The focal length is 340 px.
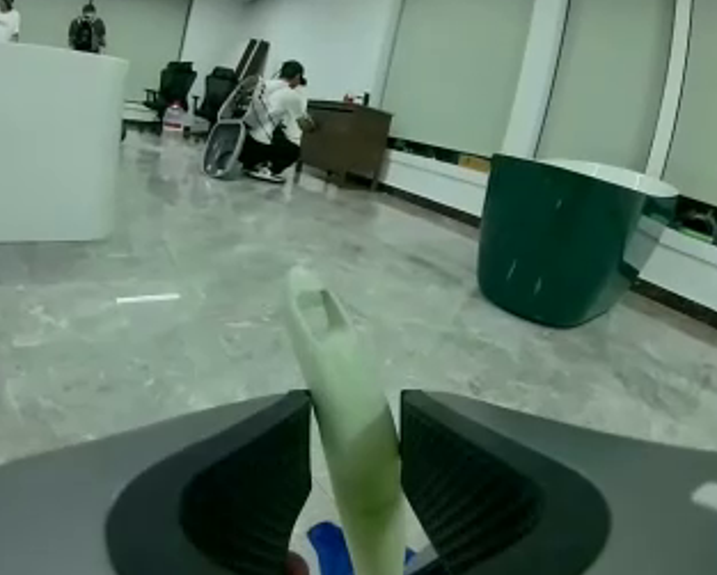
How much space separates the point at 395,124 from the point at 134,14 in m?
4.598

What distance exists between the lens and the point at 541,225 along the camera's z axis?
95.4cm

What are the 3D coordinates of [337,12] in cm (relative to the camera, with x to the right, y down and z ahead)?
(-23.4, -315.7, 321.2)

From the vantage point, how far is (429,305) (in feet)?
3.498

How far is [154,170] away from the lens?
191.8cm

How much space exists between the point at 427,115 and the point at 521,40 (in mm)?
1020

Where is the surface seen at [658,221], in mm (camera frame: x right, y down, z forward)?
(1144, -210, 1058)

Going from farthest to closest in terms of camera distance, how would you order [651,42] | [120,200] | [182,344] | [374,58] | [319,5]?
[319,5], [374,58], [651,42], [120,200], [182,344]

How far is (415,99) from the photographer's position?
9.313ft

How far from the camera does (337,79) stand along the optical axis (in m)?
3.359

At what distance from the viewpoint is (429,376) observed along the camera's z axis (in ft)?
2.440

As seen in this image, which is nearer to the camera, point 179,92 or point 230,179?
point 230,179

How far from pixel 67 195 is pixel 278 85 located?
6.146 feet

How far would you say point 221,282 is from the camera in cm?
90.3

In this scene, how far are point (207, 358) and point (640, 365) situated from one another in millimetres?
1230

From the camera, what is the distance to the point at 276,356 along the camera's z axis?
699mm

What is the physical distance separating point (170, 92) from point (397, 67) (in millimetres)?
3151

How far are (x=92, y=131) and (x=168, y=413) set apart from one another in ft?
2.663

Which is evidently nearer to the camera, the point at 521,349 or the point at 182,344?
the point at 182,344

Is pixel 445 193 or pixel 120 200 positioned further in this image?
pixel 445 193

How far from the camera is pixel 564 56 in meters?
1.869

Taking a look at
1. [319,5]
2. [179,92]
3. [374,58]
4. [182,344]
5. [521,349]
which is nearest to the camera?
[182,344]

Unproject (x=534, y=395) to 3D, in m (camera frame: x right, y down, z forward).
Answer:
(0.400, 0.256, 0.744)
